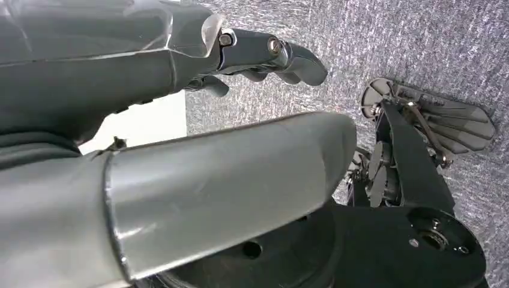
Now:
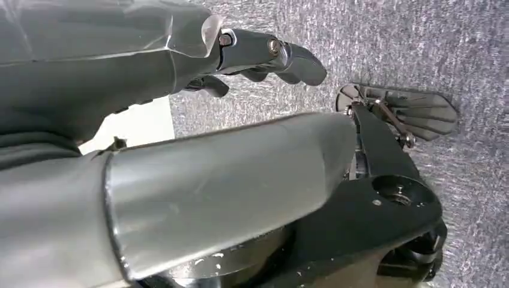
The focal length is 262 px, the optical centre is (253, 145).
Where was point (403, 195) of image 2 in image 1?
[438, 233]
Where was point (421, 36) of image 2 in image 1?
[477, 39]
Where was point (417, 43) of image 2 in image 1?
[470, 46]
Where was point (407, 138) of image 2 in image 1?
[444, 158]
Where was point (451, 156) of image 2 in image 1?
[475, 173]
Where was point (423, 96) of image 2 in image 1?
[462, 107]
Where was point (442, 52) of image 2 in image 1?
[497, 61]
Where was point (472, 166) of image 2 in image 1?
[495, 187]
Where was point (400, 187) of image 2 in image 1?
[436, 222]
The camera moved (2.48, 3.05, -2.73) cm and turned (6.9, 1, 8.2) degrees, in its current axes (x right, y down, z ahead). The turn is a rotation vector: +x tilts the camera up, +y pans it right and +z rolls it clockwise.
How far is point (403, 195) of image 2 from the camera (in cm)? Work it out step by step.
Match in image 1: (438, 233)
Lens distortion: small
Without the rotation = (438, 233) rotated by (-6.9, -1, -8.2) degrees = (452, 240)
Shift in x = 452 − 403 = 49 px
Pixels from centre = 452 − 253 = 199 px
Depth = (focal length × move right − pixels from centre × move ahead) / shift = (262 × 2.48 − 199 × (-2.73)) / 49 = (649.76 − (-543.27)) / 49 = 1193.03 / 49 = 24.3 cm
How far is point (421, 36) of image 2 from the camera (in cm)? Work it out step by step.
Match in image 1: (477, 39)
Lens distortion: small
Without the rotation = (477, 39) rotated by (-6.9, -1, -8.2) degrees = (445, 47)
Shift in x = 445 − 421 = 24 px
Pixels from centre = 445 − 253 = 192 px
Depth = (focal length × move right − pixels from centre × move ahead) / shift = (262 × 2.48 − 192 × (-2.73)) / 24 = (649.76 − (-524.16)) / 24 = 1173.92 / 24 = 48.9 cm
